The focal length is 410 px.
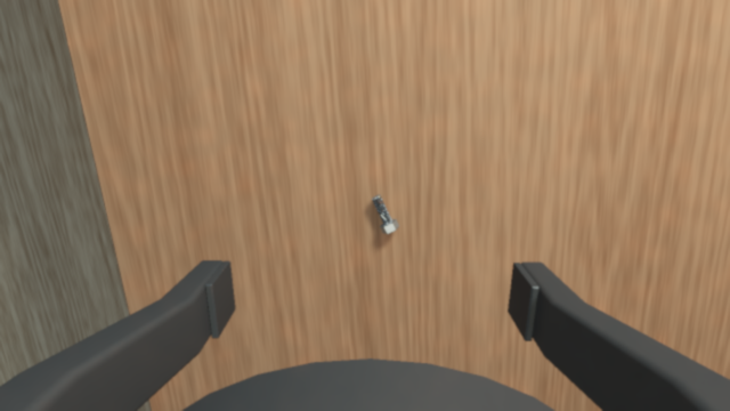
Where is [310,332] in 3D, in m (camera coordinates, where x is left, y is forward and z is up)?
(0.036, 0.269, -0.083)

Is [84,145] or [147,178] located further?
[84,145]

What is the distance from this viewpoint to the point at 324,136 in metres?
0.237

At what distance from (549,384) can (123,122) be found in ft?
1.033

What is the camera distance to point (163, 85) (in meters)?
0.231

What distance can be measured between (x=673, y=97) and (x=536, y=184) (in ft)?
0.283

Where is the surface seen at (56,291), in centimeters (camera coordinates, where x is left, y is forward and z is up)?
(85.7, 113.9, -23.9)

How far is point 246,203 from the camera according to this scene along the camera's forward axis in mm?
248

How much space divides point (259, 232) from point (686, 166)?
255 millimetres

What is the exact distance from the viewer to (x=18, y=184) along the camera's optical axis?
3.486 ft

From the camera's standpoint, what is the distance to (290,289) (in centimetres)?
26.1

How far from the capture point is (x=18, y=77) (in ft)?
3.263

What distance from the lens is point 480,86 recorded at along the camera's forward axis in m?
0.228

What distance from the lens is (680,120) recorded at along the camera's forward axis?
23.1cm

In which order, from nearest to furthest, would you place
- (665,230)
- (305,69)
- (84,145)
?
(305,69)
(665,230)
(84,145)

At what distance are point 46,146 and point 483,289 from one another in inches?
46.94

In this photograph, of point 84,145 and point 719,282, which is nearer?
point 719,282
